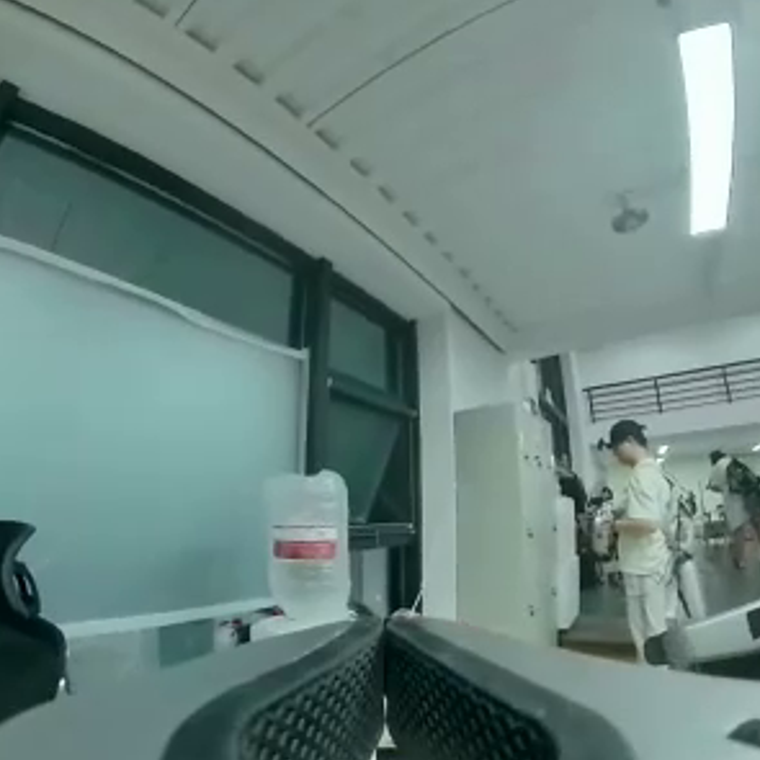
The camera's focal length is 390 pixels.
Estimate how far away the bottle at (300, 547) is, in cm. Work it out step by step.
Physical span ≈ 22.5 cm
Opposite edges: (270, 549), (345, 546)
Span in pixels = sqrt((345 - 270)^2 + (549 - 546)^2) = 75 px
Depth = focal length * physical span / span in pixels = 390 * 22.5 / 75 = 117.0 cm
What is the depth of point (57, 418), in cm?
105.2
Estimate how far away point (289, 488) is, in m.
1.154
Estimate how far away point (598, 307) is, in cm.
293.3
